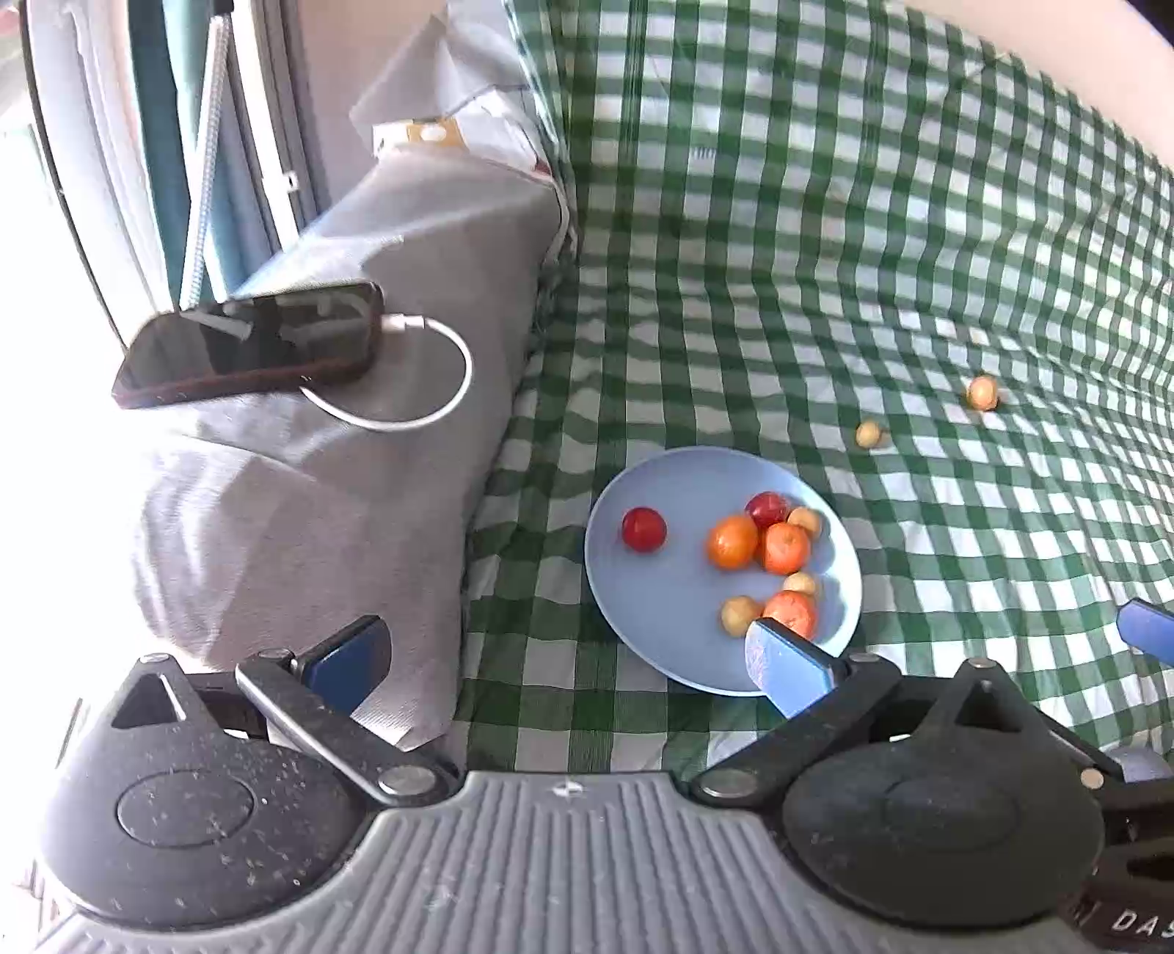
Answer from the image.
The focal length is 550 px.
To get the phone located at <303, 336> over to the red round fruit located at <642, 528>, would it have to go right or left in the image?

right

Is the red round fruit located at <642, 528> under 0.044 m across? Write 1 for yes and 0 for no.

1

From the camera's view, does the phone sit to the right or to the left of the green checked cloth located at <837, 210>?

left

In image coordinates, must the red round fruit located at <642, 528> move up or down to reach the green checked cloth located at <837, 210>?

up

